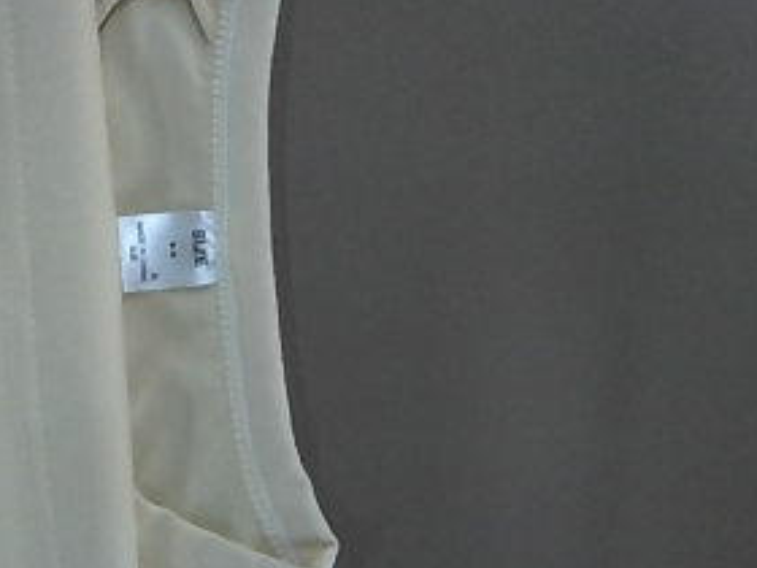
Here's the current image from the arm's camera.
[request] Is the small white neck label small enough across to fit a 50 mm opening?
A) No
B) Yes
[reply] B) Yes
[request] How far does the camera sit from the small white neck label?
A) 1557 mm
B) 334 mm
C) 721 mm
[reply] B) 334 mm
